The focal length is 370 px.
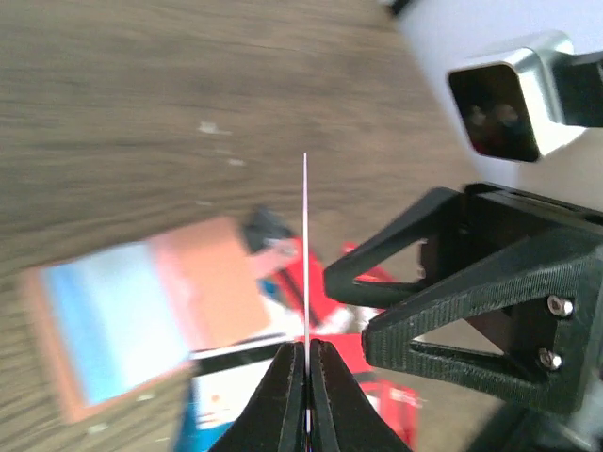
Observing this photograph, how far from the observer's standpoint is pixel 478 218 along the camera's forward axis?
0.575 ft

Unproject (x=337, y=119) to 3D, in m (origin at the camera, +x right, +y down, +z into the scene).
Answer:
(0.044, -0.150, 0.501)

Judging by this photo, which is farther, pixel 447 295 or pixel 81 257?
pixel 81 257

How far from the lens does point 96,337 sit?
246mm

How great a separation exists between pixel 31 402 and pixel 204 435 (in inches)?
4.41

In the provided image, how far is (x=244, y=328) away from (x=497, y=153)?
9.30 inches

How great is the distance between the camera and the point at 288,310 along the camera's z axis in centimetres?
34.4

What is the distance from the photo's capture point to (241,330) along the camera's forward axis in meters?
0.311

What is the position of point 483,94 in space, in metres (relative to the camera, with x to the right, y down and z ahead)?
(0.071, -0.054, 0.146)

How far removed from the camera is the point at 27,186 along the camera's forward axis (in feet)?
0.869

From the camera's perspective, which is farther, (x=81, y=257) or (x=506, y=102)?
(x=81, y=257)

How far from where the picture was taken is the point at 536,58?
0.125m

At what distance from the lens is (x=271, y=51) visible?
481mm

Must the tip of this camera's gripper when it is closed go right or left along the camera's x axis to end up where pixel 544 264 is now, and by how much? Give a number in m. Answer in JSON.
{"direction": "right", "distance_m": 0.076}

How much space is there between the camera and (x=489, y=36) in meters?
0.663

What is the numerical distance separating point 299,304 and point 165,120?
218 millimetres

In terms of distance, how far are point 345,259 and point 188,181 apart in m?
0.218

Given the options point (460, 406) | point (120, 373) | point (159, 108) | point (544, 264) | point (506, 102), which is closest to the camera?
point (544, 264)

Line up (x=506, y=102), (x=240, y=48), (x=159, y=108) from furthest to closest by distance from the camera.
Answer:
(x=240, y=48), (x=159, y=108), (x=506, y=102)

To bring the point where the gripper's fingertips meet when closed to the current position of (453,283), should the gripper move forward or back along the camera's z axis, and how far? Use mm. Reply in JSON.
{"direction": "forward", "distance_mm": 31}

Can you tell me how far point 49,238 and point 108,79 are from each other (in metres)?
0.162

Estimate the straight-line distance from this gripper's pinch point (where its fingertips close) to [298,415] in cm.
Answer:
3.2

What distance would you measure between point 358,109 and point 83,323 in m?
0.440

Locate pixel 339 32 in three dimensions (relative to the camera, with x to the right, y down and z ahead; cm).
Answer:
(5.6, -32.0, 59.6)

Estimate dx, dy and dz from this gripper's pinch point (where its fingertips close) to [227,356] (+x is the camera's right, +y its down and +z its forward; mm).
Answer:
(-63, 67, 201)

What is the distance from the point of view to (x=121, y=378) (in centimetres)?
24.4

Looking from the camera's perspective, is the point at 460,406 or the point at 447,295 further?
the point at 460,406
